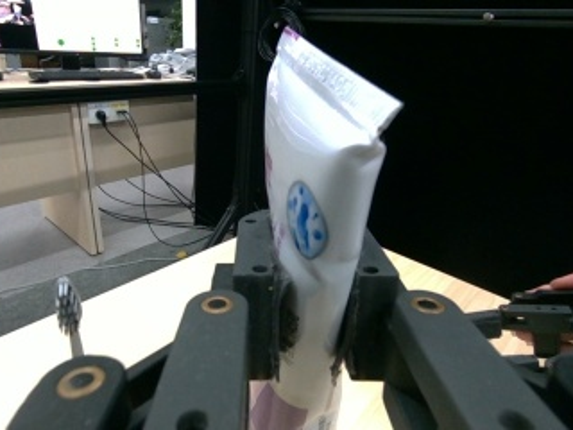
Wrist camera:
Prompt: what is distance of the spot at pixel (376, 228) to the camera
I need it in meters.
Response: 1.390 m.

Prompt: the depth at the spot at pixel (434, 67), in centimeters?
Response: 114.7 cm.

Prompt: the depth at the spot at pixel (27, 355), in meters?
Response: 0.379 m.

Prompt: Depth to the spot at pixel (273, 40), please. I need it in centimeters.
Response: 129.8 cm.

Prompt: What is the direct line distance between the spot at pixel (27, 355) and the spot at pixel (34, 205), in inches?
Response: 81.9 in.

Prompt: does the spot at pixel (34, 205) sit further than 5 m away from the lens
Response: No.

